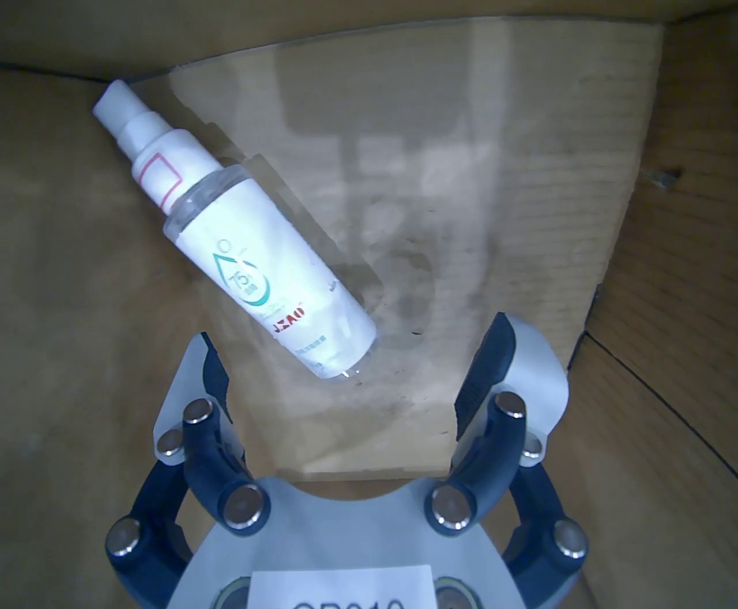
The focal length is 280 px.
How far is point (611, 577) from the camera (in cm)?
15.5
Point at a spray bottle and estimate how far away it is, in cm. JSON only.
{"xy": [223, 222], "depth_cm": 9.9}
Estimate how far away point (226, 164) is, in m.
0.125
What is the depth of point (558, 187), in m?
0.123
